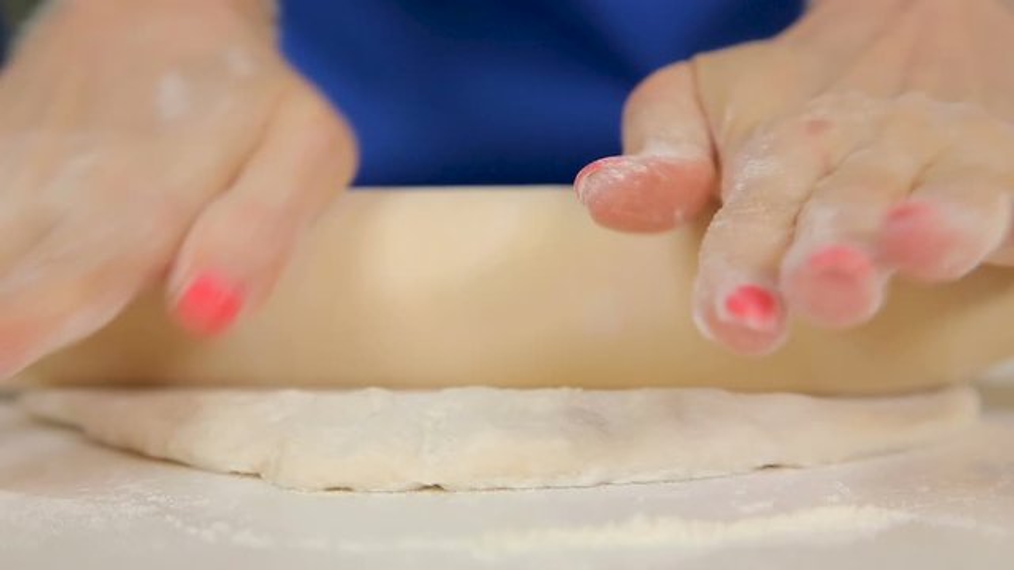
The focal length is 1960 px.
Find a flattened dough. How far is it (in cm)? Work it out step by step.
Location: (506, 436)
Edges: (38, 412), (973, 412)
Size in pixels = 973 - 38 = 935 px
Actual size: about 21.0 cm
Distance = focal length * actual size / size in pixels = 1960 * 21.0 / 935 = 44.0 cm
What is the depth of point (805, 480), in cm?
42.5
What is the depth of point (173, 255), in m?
0.443
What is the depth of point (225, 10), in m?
0.521
